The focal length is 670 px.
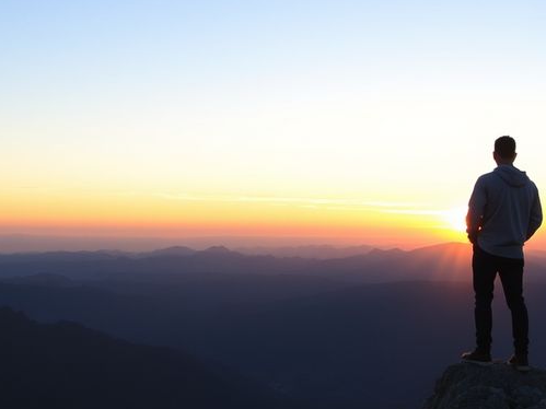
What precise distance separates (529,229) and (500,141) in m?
1.37

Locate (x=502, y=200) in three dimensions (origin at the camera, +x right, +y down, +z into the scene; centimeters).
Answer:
(318, -5, 894)

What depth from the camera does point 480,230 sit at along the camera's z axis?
9.28 m

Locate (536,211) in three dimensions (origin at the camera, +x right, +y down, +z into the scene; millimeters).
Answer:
(3875, 104, 9438)

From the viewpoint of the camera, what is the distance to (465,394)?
32.6 ft

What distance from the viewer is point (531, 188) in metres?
9.15

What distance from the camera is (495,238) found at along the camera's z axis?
358 inches

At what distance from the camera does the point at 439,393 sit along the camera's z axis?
37.6ft

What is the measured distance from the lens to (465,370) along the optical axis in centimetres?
1064

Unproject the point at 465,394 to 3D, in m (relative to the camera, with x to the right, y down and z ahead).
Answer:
(2.97, 2.92, 9.94)

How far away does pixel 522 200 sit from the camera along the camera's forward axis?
9.07 meters

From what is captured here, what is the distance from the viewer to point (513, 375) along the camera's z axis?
10.2 metres

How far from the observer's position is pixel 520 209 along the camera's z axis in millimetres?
9096
